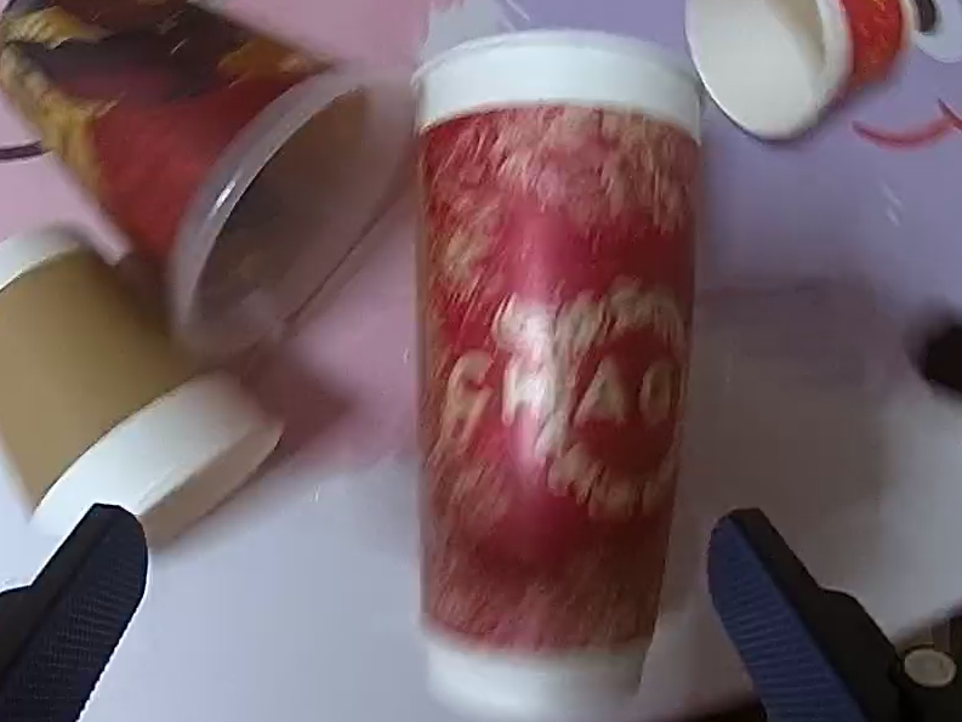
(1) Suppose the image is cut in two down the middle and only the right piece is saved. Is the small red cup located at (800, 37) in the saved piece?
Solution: yes
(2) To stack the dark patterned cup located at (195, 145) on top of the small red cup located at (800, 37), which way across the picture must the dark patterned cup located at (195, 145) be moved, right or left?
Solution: right
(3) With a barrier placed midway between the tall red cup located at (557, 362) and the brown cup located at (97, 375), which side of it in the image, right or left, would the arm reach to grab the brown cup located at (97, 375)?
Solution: left
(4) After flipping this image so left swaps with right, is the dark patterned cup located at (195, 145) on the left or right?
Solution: right
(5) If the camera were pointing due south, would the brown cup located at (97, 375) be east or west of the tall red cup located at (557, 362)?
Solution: east
